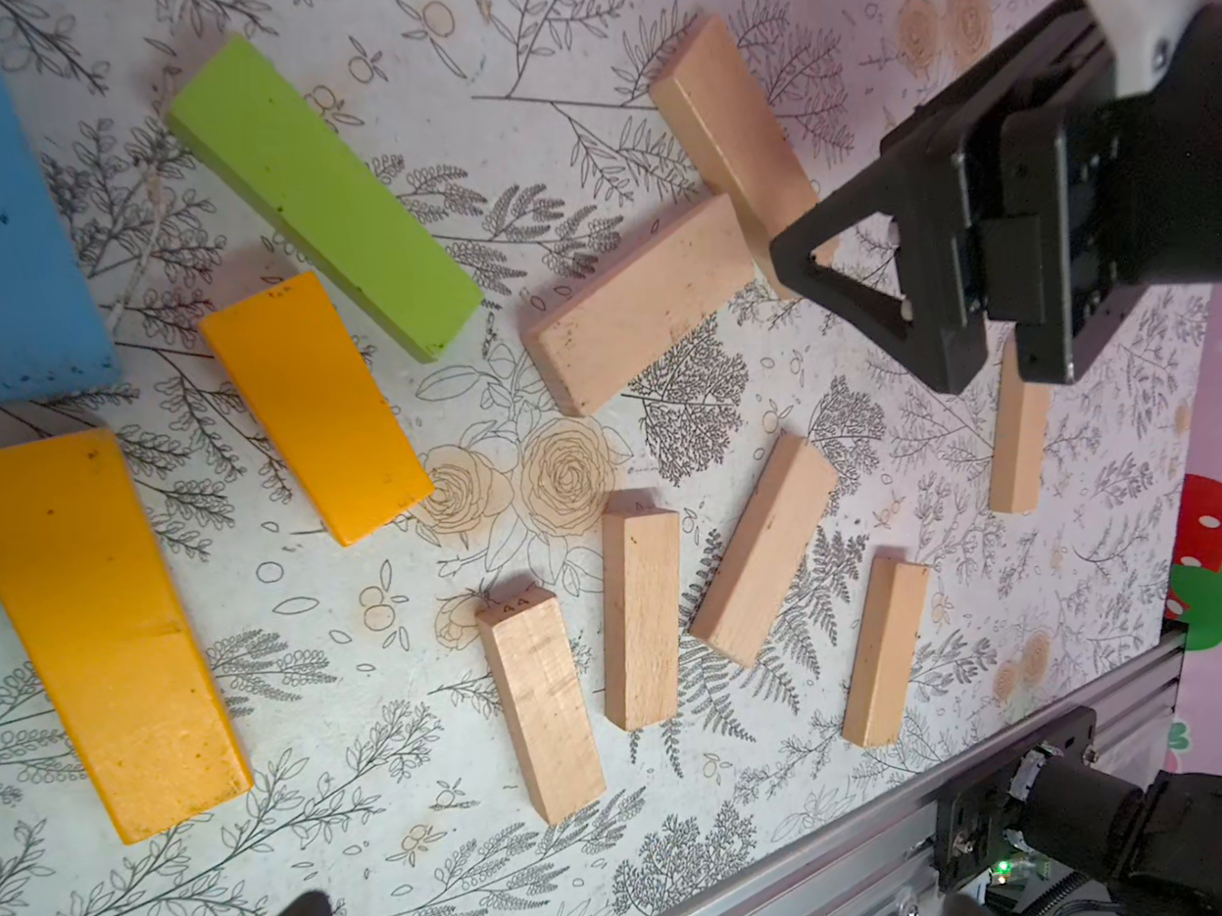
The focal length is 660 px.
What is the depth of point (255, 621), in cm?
18.0
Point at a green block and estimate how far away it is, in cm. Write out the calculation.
Location: (244, 120)
Endpoints: (291, 240), (365, 166)
Size in pixels = √((365 - 291)² + (240 - 166)²) = 105 px
Real size ≈ 2.6 cm
Depth = focal length × real size / size in pixels = 660 × 2.6 / 105 = 16.3 cm
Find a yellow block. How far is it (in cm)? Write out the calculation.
Location: (54, 520)
Endpoints: (22, 445), (196, 814)
Size in pixels = √((196 - 22)² + (814 - 445)²) = 408 px
Real size ≈ 8.9 cm
Depth = focal length × real size / size in pixels = 660 × 8.9 / 408 = 14.4 cm
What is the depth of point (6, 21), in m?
0.136
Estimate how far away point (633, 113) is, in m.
0.219
